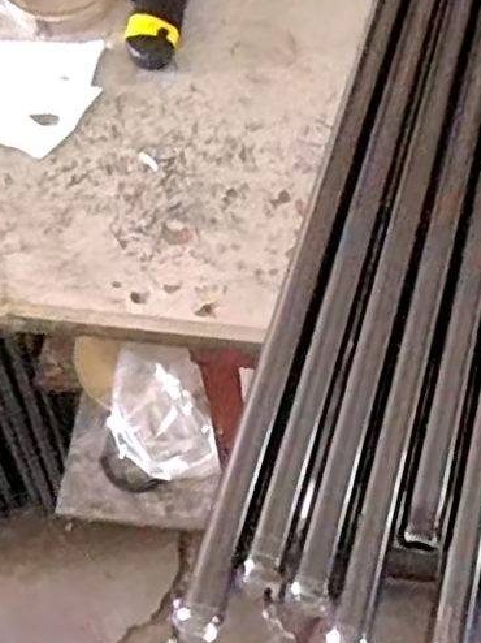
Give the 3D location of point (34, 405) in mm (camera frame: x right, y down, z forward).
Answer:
(-302, 124, 1217)

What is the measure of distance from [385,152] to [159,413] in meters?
0.600

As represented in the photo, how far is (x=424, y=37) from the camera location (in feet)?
2.055

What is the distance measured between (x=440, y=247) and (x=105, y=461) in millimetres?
657

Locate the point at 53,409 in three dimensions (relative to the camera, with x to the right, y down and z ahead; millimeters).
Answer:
(-277, 132, 1230)

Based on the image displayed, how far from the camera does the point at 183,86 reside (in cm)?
63.4

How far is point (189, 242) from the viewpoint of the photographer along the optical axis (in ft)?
1.854

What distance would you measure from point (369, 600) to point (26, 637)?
0.963 m

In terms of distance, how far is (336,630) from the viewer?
40.9 centimetres

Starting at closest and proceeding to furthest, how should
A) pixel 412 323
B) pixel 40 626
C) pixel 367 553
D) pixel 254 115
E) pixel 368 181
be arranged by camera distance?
pixel 367 553 < pixel 412 323 < pixel 368 181 < pixel 254 115 < pixel 40 626

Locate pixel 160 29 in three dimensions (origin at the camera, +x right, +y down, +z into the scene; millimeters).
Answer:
(-58, -215, 641)

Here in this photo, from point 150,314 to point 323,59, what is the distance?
0.831 feet

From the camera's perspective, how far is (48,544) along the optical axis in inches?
49.84

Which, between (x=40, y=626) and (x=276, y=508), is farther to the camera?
(x=40, y=626)

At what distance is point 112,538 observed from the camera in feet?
4.158

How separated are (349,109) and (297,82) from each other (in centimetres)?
5.1

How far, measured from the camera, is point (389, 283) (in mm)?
517

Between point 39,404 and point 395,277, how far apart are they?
2.682 feet

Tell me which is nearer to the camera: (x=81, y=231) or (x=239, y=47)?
(x=81, y=231)

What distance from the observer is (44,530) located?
1.272 meters

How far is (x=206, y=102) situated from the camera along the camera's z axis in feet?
2.056

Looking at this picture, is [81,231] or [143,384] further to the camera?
[143,384]

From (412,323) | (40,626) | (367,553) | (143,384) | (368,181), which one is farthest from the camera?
(40,626)
